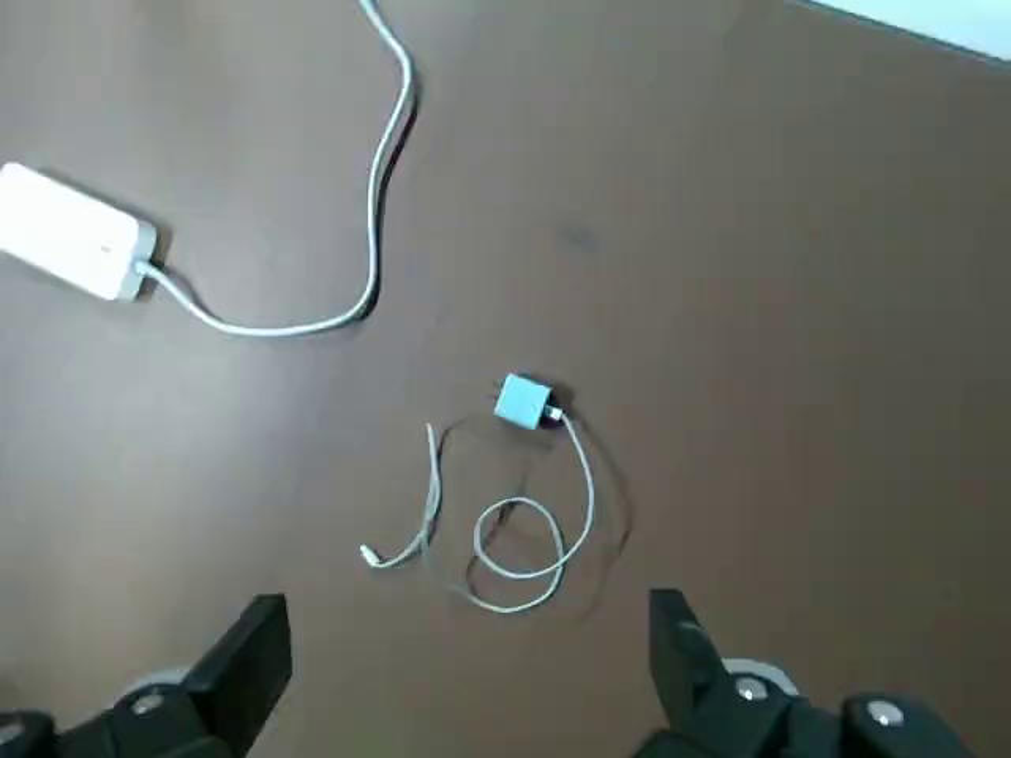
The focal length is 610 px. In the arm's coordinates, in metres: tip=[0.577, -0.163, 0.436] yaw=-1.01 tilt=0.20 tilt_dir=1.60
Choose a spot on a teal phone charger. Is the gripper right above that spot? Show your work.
Teal phone charger: pixel (525, 401)
Going straight down, the gripper lands at: (578, 431)
Gap right in the image ~ -0.047 m
Gap up in the image ~ 0.029 m
Image right, in the arm's axes = (cos(yaw), sin(yaw)) = (cos(-1.01), sin(-1.01)) = (0.532, -0.847)
Image up, in the arm's axes = (-sin(yaw), cos(yaw)) = (0.847, 0.532)
Move = gap right * image right + gap up * image up = -0.047 * (0.532, -0.847) + 0.029 * (0.847, 0.532) = (0.000, 0.055) m
New position = tip + move = (0.577, -0.163) + (0.000, 0.055) = (0.577, -0.108) m
Distance to move = sqrt(0.000**2 + 0.055**2) = 0.055 m
Lined up (within 0.02 m)? 0.055 >= 0.02, so no
